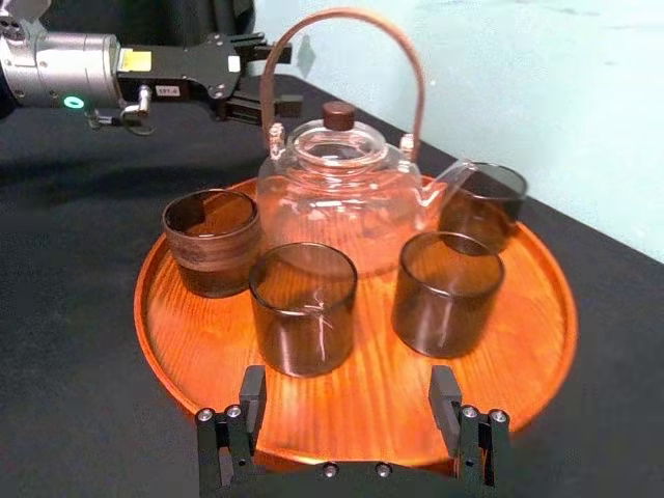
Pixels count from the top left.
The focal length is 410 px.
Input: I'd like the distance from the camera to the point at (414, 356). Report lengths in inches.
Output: 10.7 inches.
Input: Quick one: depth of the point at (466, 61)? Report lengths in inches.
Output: It's roughly 19.4 inches from the lens.
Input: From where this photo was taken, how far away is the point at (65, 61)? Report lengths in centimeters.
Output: Approximately 30.7 centimeters.
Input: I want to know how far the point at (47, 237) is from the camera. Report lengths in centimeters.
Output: It's 37.8 centimeters away.
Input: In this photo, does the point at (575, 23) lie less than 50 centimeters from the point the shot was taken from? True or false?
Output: True
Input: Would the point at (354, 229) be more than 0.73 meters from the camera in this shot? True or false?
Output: False
